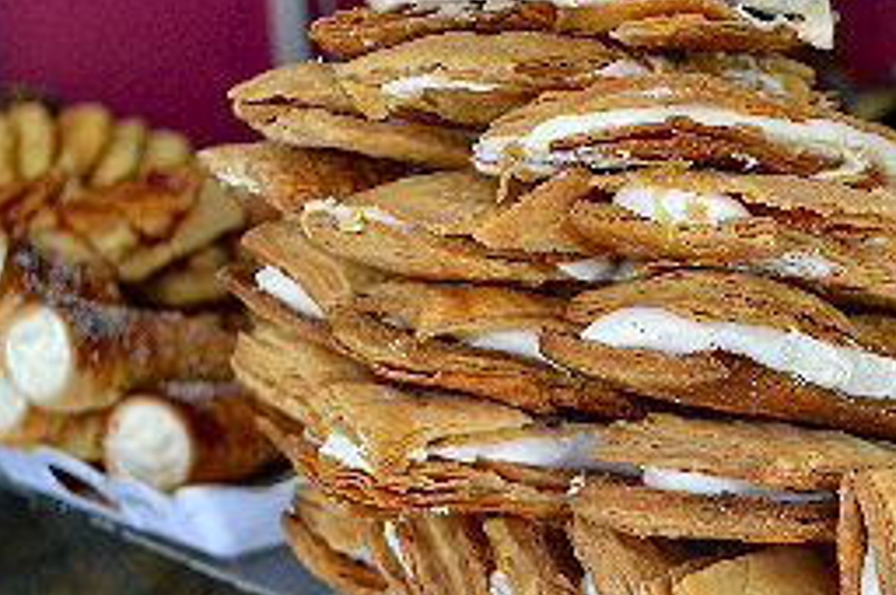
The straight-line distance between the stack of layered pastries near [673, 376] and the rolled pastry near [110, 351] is 14 inches.
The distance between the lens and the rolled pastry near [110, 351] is 35 inches.
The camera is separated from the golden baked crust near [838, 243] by 25 inches.
